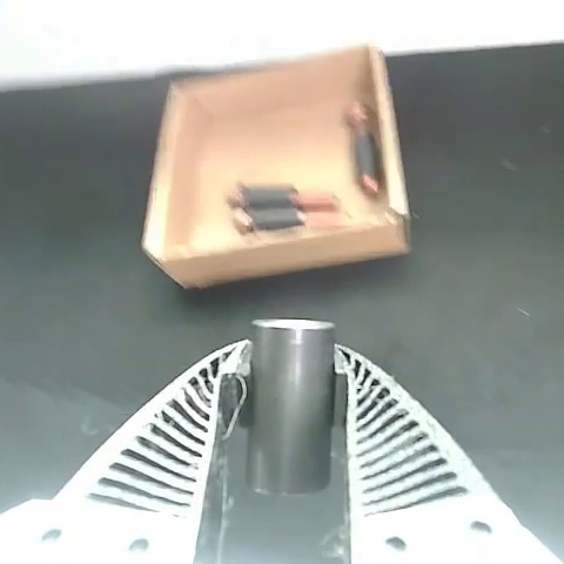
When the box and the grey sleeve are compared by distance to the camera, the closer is the grey sleeve.
